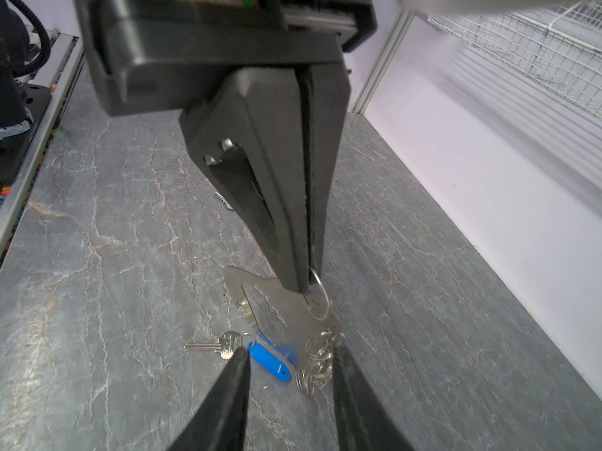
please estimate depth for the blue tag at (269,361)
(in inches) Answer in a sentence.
The distance from the camera to the blue tag at (269,361) is 9.9 inches.
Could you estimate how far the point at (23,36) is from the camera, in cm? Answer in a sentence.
Looking through the camera, the point at (23,36) is about 24.4 centimeters away.
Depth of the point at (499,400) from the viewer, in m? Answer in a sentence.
From the lens, the point at (499,400) is about 0.329 meters away.
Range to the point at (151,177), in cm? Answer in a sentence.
In this image, the depth of the point at (151,177) is roughly 34.4 centimeters.
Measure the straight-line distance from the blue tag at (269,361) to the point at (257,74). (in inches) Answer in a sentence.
Measured in 3D, the distance from the blue tag at (269,361) to the point at (257,74) is 9.7 inches.
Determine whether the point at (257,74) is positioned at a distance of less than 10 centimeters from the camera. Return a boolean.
True
